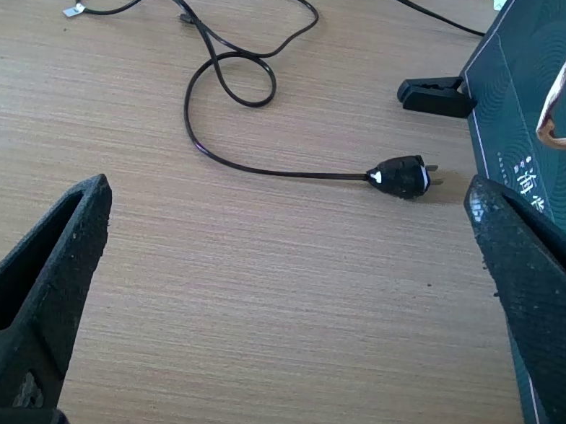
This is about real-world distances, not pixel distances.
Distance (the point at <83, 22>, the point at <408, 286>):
36.8 centimeters
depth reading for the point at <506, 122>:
38.4 centimeters
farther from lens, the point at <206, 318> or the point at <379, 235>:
The point at <379, 235>
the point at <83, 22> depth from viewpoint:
41.8 centimeters
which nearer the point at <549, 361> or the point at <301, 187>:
The point at <549, 361>
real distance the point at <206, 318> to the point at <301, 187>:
12.9 centimeters
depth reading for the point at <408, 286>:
33.7 centimeters
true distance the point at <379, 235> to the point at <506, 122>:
14.3 centimeters
